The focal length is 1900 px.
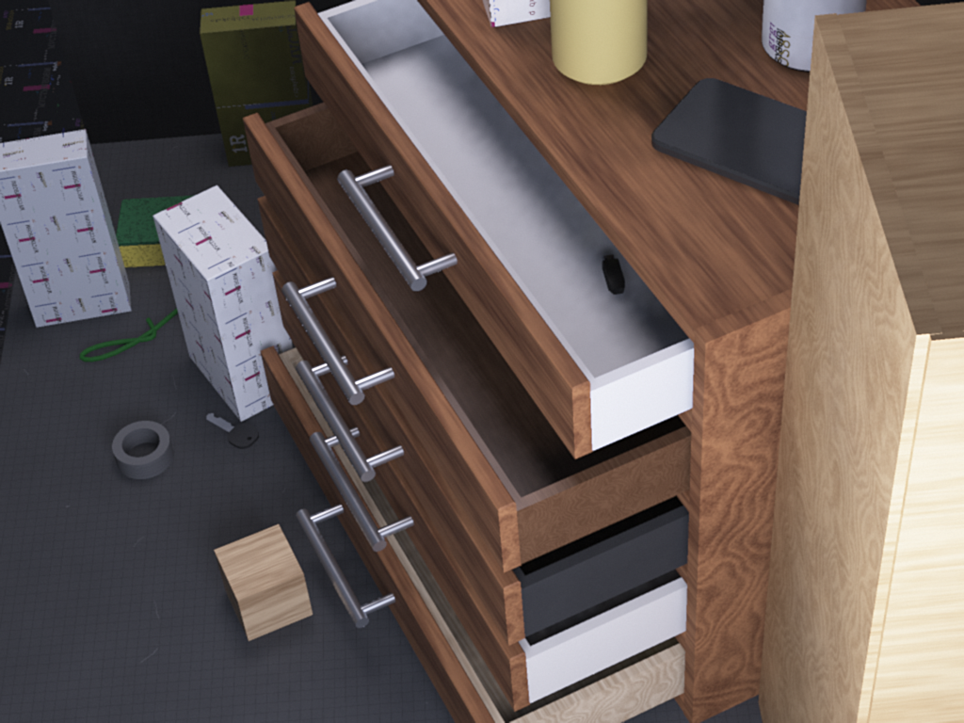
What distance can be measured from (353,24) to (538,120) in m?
0.215

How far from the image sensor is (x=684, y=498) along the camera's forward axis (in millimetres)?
1225

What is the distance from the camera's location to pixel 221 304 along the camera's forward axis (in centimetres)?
152.5

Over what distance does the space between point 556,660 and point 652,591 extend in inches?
3.20

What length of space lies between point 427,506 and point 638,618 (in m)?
0.164

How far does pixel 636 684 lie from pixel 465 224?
1.246 feet

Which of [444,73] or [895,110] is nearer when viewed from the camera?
[895,110]

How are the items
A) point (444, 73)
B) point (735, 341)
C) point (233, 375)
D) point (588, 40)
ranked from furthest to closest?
point (233, 375) > point (444, 73) > point (588, 40) > point (735, 341)

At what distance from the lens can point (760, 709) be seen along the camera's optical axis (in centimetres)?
140.1

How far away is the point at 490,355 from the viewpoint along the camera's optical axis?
51.60 inches

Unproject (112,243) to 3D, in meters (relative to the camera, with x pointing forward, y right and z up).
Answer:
(1.666, -0.324, 0.104)

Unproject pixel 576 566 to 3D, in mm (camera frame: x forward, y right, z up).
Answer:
(1223, 61, -132)

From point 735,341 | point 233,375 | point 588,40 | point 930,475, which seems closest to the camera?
point 930,475

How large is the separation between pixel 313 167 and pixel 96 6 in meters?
0.711

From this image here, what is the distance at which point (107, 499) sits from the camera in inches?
62.10

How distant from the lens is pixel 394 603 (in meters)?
1.438

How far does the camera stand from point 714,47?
127.3 cm

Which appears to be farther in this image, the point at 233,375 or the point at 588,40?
the point at 233,375

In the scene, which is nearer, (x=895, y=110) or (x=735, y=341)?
(x=895, y=110)

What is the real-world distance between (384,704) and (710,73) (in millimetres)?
529

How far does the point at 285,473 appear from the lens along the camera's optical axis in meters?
1.584

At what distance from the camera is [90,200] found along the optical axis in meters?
1.621

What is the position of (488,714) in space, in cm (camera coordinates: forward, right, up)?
(132.3, 0.4, -24.6)
